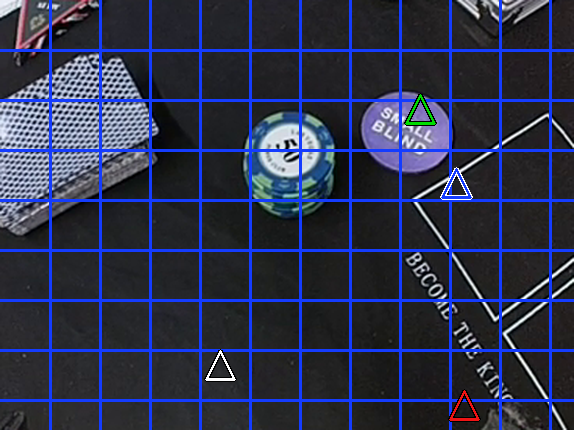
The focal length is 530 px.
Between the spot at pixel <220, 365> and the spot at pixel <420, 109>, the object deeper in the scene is the spot at pixel <420, 109>.
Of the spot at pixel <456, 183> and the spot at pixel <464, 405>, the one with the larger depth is the spot at pixel <456, 183>.
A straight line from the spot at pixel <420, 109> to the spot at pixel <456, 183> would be 0.044 m long.
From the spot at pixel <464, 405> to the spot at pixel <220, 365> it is 0.109 m.
